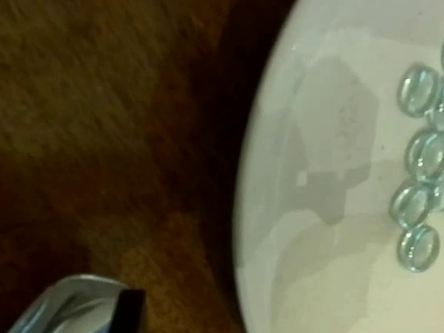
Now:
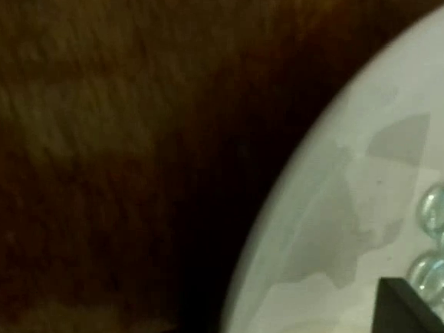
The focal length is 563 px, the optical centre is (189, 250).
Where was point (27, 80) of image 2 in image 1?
[85, 64]
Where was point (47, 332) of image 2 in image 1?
[148, 261]
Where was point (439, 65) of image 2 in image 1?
out of view
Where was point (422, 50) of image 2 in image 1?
out of view
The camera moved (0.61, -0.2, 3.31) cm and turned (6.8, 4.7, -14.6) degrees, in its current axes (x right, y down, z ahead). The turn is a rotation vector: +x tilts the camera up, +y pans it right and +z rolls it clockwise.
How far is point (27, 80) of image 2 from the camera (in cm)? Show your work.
Match in image 1: (85, 64)
Lens distortion: small
With the camera's turn undone = (85, 64) rotated by (-6.8, -4.7, 14.6) degrees = (83, 107)
Shift in x = 83 - 27 = 56 px
Pixels from centre = 83 - 189 = -106 px
Depth = (focal length · move right - pixels from centre · move ahead) / shift = (563 · 0.61 - (-106) · 3.31) / 56 = (343.43 - (-350.86)) / 56 = 694.29 / 56 = 12.4 cm
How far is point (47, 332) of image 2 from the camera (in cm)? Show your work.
Match in image 1: (148, 261)
Lens distortion: small
With the camera's turn undone = (148, 261) rotated by (-6.8, -4.7, 14.6) degrees = (91, 311)
Shift in x = 91 - 47 = 44 px
Pixels from centre = 91 - 189 = -98 px
Depth = (focal length · move right - pixels from centre · move ahead) / shift = (563 · 0.61 - (-98) · 3.31) / 44 = (343.43 - (-324.38)) / 44 = 667.81 / 44 = 15.2 cm
